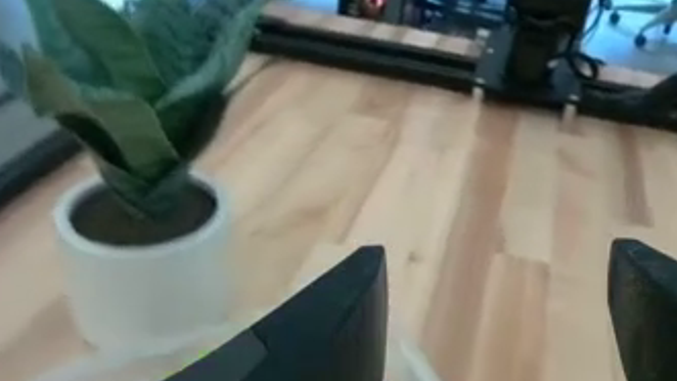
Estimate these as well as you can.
[request] The distance from the gripper fingertips to the white pot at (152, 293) is what, in cm? Reply in plain English.
[reply] About 30.7cm.
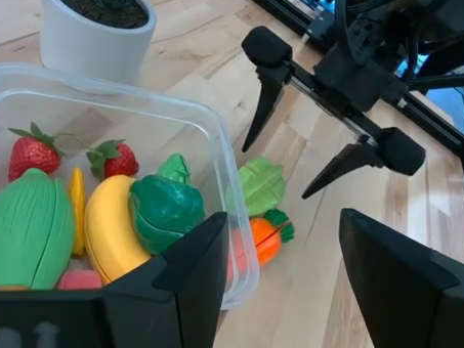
[request] The distance from the gripper fingertips to the strawberry at (111, 158) is what, in cm? Reply in plain English.
[reply] About 18.9cm.
